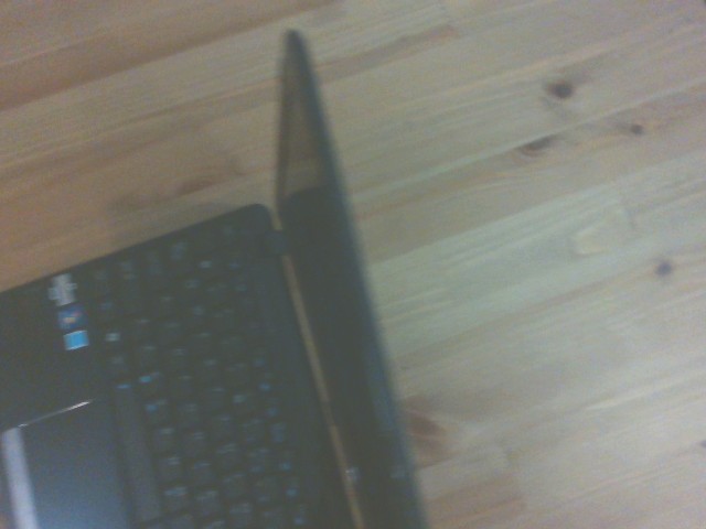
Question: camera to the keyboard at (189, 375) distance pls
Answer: around 42 centimetres

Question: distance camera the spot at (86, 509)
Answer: around 40 centimetres

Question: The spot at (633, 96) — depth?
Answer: around 48 centimetres

